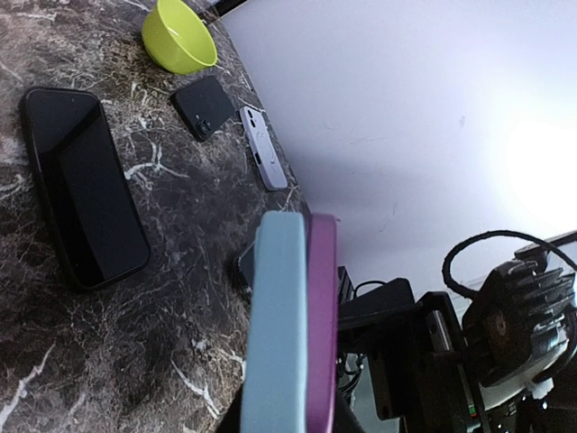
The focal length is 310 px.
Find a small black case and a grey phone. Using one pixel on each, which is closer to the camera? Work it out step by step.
Small black case: pixel (204, 105), depth ~ 38.4 cm
Grey phone: pixel (261, 149), depth ~ 50.6 cm
Compare the depths: 38.4 < 50.6
Closer to the camera: small black case
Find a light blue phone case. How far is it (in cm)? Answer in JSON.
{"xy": [277, 343], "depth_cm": 5.7}
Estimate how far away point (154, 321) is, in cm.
21.4
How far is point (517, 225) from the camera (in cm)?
59.0
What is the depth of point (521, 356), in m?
0.075
